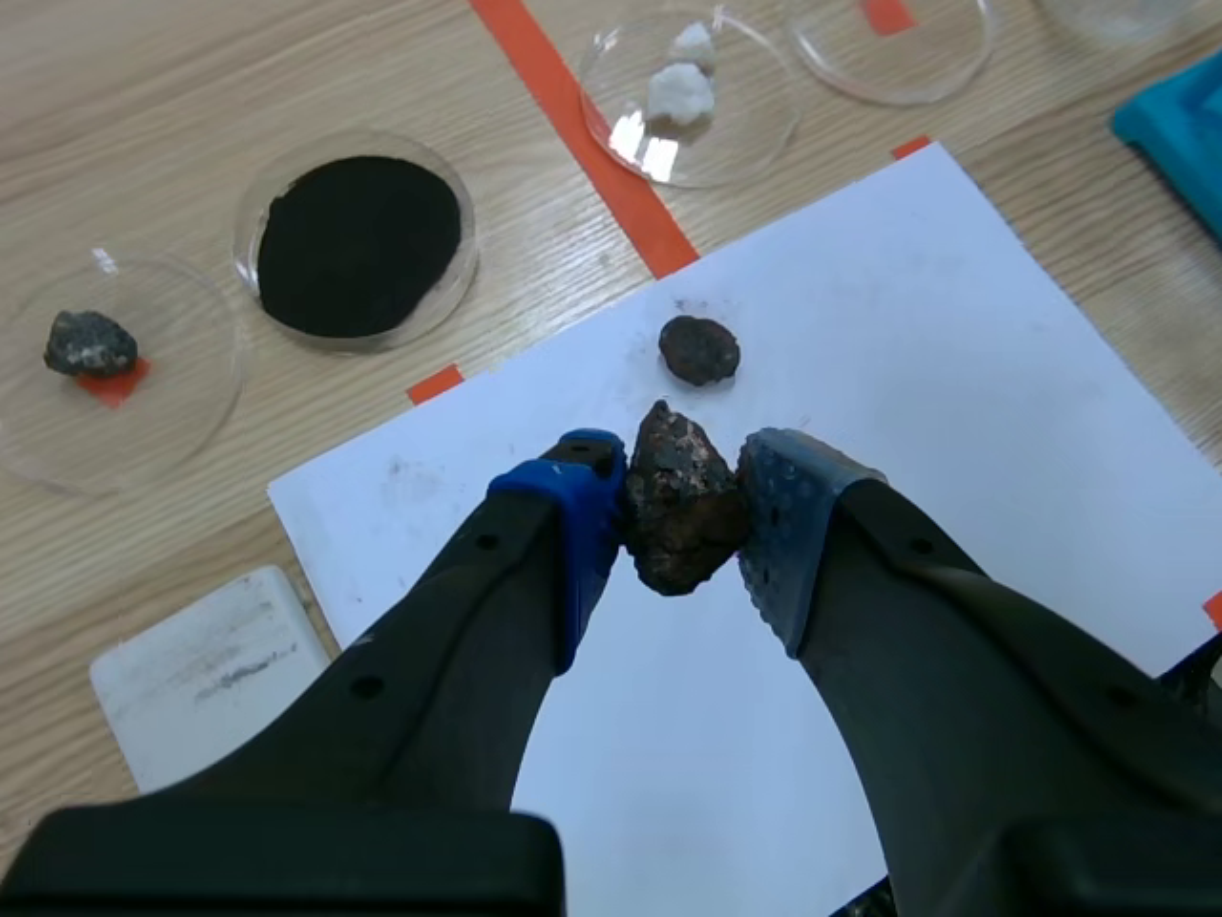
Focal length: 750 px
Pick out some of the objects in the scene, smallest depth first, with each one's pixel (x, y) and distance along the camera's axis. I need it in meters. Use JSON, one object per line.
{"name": "white paper sheet", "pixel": [682, 763], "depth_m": 0.236}
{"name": "dark gray rock", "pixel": [92, 344], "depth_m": 0.252}
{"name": "clear petri dish", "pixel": [58, 434], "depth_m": 0.260}
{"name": "black powder", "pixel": [354, 245], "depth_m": 0.284}
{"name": "clear petri dish", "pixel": [273, 180], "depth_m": 0.293}
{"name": "white rock", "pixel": [680, 92], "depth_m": 0.296}
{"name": "white rock", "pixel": [694, 44], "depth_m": 0.305}
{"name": "clear petri dish", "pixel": [757, 113], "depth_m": 0.311}
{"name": "clear petri dish", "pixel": [894, 52], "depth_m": 0.324}

